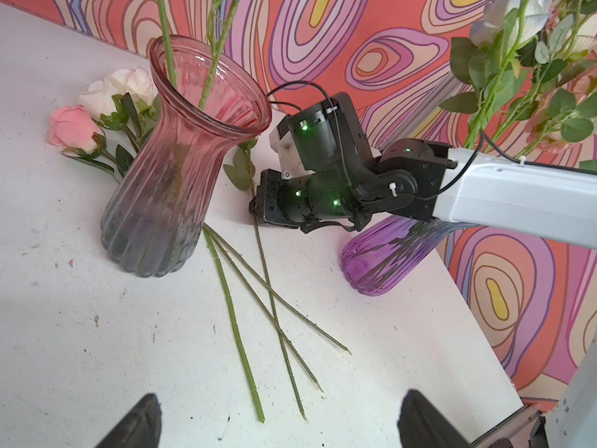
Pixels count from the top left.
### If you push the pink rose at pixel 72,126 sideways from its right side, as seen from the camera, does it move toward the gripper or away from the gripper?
Away from the gripper

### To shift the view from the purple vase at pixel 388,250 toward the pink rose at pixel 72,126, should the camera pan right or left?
Left

